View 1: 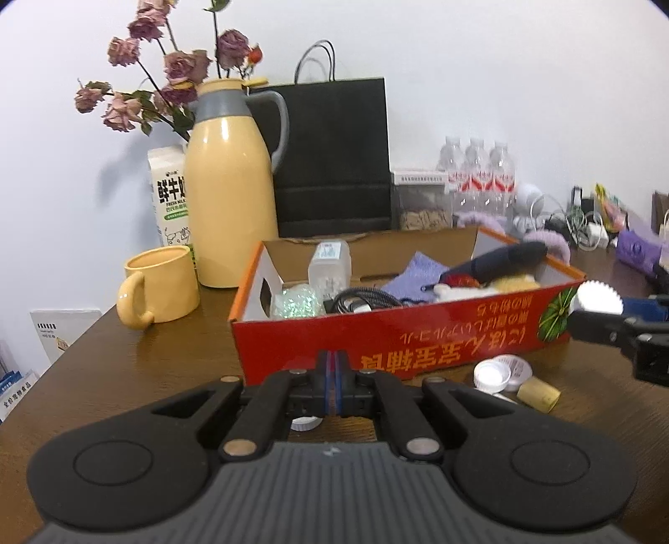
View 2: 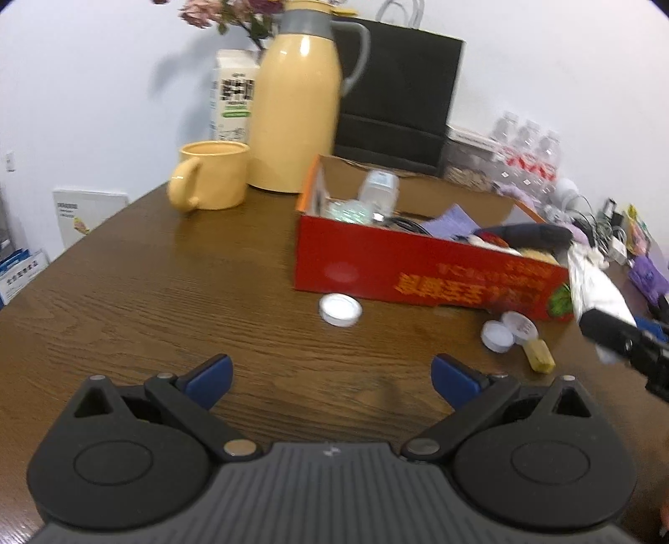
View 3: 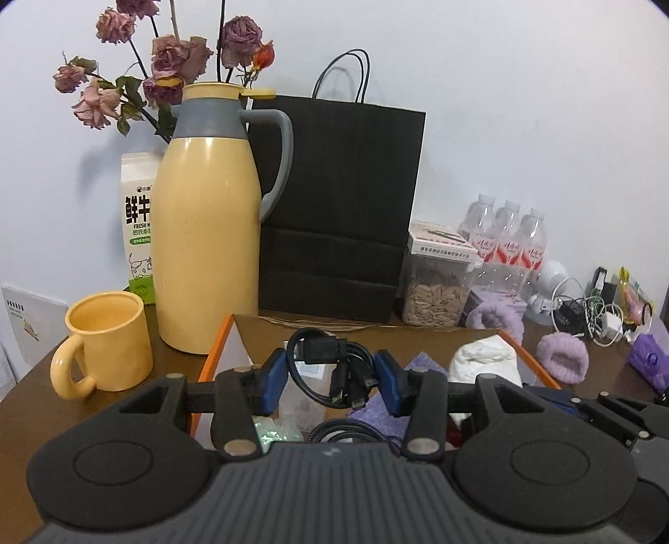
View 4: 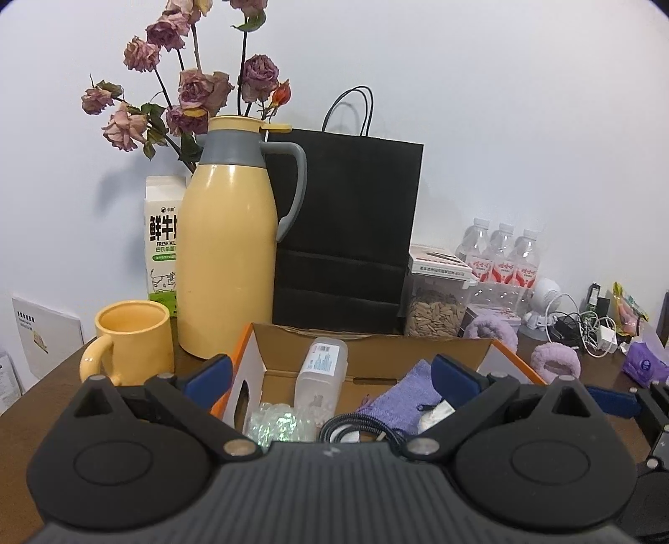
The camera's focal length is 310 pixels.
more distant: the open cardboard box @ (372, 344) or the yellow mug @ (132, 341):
the open cardboard box
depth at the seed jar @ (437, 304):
50 cm
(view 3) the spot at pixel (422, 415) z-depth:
7 cm
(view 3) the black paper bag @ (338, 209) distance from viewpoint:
44 cm
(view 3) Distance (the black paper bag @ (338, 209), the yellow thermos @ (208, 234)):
20 cm
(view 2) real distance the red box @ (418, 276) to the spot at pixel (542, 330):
16 cm
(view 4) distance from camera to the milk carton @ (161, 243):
43 cm
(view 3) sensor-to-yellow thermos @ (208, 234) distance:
31 cm
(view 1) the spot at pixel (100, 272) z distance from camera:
70 cm
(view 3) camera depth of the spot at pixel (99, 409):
23 cm
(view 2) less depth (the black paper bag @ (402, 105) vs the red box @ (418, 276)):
the red box
